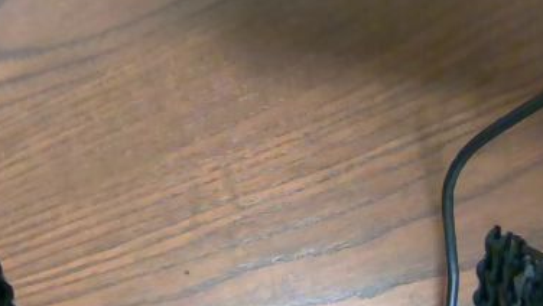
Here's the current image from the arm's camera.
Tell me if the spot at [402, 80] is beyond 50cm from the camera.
Nope
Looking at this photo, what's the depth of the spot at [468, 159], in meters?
0.244m
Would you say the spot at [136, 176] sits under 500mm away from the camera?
Yep
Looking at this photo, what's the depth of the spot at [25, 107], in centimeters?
28.1cm
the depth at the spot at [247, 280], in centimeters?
25.5cm
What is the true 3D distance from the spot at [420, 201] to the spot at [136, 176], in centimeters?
15.5cm
